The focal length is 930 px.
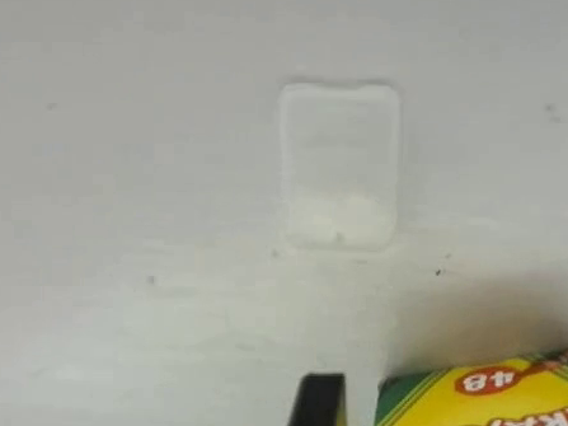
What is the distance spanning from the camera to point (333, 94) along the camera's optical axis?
0.285m

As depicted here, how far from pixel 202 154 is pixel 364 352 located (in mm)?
83

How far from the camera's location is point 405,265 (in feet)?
0.971

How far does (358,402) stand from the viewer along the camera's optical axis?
0.313 m

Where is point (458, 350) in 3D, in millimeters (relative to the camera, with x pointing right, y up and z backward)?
(57, -45, -301)

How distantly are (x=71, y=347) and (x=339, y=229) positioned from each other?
102 millimetres

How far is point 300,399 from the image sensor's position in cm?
14.5

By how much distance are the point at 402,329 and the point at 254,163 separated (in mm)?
72

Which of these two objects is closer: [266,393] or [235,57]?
[235,57]

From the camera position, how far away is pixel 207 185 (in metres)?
0.301

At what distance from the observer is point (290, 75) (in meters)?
0.286

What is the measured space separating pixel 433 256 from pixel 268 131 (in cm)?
6.4

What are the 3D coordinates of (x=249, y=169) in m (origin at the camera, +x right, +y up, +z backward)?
(-0.010, 0.013, -0.297)

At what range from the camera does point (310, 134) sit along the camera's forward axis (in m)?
0.290

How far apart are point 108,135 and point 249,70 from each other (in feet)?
0.163

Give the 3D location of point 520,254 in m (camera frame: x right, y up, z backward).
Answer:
(0.075, -0.013, -0.288)

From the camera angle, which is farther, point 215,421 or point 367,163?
point 215,421

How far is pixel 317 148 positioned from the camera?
29.0 cm

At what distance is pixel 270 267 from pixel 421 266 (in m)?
0.049

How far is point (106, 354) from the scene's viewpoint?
32.5 cm
